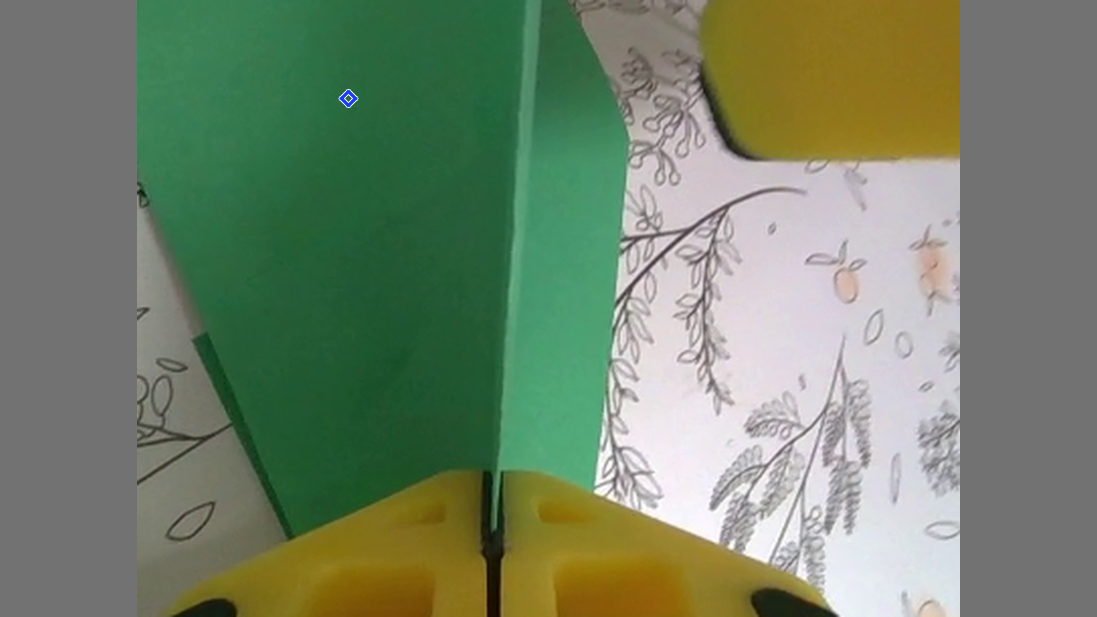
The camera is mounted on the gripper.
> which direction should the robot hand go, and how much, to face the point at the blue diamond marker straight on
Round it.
left: 2cm, up: 4cm
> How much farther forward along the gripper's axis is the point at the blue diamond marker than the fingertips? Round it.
5cm
